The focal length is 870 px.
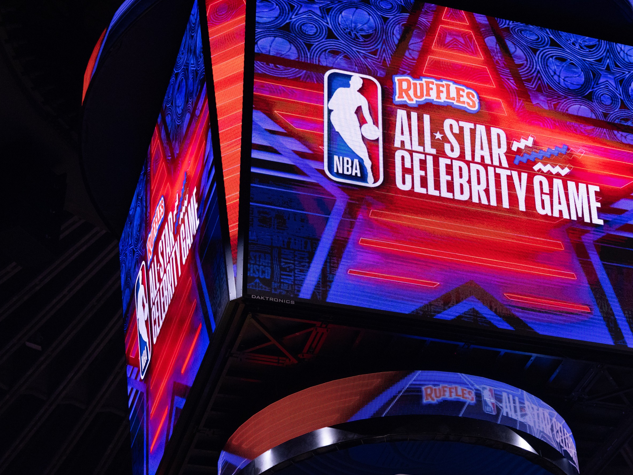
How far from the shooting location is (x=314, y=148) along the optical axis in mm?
9246

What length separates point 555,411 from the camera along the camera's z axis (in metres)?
9.89

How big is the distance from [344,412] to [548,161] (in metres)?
3.83

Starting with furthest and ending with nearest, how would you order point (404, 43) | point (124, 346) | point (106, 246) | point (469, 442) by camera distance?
1. point (106, 246)
2. point (124, 346)
3. point (404, 43)
4. point (469, 442)

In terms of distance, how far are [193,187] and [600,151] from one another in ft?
16.2

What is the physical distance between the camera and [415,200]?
366 inches

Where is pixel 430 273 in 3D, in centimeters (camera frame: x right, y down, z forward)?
(118, 37, 889)

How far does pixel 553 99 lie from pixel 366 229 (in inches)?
133

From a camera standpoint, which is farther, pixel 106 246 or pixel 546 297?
pixel 106 246

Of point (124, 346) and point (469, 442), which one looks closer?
point (469, 442)

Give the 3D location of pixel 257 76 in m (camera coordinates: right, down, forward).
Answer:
(-0.64, -1.76, 9.58)

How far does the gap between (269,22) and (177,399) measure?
443 cm

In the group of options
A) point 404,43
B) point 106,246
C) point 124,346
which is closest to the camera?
point 404,43

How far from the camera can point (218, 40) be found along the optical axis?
10124mm

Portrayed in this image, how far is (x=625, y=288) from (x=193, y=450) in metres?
5.54

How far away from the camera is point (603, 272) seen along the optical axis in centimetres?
947

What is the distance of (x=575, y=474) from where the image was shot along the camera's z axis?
31.1 feet

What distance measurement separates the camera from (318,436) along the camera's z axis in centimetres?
896

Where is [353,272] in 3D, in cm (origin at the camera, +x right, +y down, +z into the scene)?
(37, 35, 867)

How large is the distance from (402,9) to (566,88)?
230cm

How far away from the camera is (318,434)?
29.4ft

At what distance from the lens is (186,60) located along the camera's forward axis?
1113 centimetres

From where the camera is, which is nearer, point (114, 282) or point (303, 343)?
point (303, 343)
